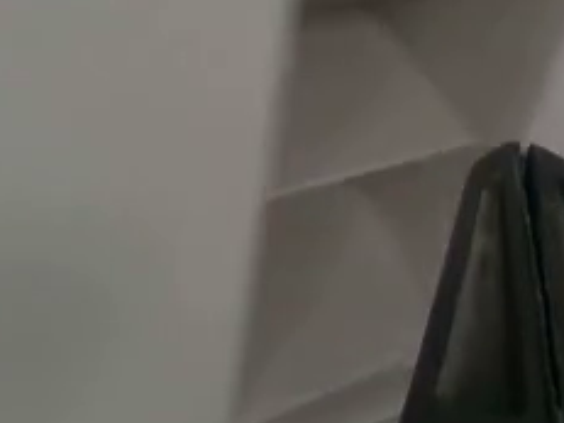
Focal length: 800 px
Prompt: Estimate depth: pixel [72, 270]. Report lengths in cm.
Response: 40.8 centimeters

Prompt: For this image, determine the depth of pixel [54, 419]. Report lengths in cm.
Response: 47.3 centimeters

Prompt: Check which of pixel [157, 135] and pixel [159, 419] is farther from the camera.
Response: Pixel [159, 419]

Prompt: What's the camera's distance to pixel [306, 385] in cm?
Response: 58.6 centimeters

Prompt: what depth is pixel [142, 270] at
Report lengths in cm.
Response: 43.3 centimeters

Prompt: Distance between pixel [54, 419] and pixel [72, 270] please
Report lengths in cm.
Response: 11.1 centimeters

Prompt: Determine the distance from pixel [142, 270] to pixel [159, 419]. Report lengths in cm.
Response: 13.9 centimeters

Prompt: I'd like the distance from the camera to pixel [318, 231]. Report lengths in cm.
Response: 65.5 centimeters

